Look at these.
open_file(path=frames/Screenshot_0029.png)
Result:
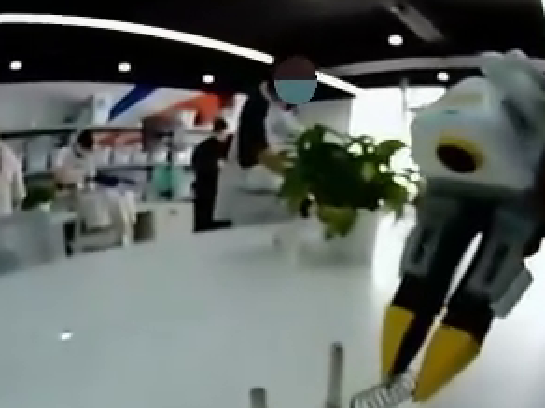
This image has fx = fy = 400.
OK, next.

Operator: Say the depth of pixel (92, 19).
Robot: Depth: 3.15 m.
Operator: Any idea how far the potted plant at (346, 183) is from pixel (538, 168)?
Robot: I'd say 0.70 m.
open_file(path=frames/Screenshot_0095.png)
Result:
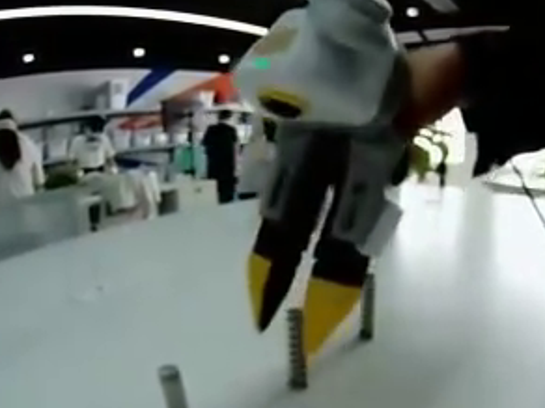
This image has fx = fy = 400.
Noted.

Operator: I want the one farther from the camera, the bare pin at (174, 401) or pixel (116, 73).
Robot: That would be pixel (116, 73).
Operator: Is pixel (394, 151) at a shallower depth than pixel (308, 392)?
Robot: Yes.
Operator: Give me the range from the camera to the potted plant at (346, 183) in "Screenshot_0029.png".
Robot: It's about 0.88 m away.
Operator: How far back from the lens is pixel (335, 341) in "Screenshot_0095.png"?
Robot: About 0.33 m from the camera.
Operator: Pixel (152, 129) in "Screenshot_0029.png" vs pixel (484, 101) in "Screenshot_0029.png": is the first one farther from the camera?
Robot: Yes.
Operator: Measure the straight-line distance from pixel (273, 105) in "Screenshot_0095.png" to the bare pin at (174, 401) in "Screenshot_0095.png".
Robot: I get 0.16 m.
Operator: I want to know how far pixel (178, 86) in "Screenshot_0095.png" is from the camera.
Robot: Its depth is about 5.08 m.
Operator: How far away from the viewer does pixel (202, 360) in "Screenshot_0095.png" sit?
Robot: About 0.31 m.
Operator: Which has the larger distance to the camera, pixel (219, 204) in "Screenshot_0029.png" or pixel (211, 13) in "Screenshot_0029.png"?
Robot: Pixel (211, 13) in "Screenshot_0029.png" lies farther out.
